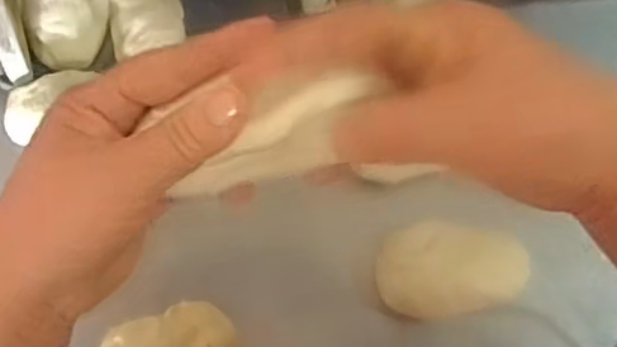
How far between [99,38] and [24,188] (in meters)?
0.316

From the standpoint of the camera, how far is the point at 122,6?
563 mm

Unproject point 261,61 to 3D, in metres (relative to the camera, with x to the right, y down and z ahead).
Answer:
(-0.018, -0.040, 0.291)

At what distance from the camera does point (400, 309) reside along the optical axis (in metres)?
0.531

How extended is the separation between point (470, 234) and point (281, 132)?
0.921ft

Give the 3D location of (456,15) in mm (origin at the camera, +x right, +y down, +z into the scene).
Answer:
(49, -53, 284)

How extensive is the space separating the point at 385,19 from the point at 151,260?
0.567m

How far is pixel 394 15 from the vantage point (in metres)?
0.287

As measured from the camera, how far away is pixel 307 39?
0.290 meters

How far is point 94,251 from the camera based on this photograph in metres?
0.275

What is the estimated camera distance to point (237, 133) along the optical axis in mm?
287

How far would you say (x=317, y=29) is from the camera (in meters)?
0.292

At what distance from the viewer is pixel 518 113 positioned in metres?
0.267

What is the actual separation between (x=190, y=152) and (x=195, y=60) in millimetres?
44

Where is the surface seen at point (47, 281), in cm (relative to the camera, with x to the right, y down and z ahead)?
(-9.3, 3.9, 27.1)

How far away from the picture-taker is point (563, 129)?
268 mm
